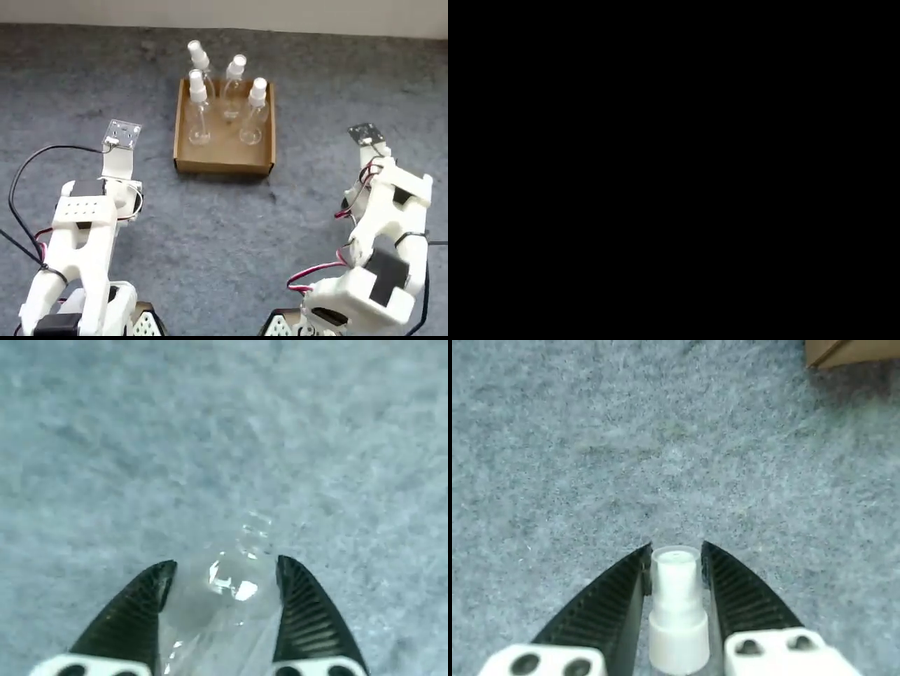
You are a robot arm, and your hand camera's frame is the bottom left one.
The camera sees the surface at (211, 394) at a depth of 11.5 centimeters.
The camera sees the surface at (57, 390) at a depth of 11.3 centimeters.
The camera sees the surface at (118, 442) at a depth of 11.9 centimeters.
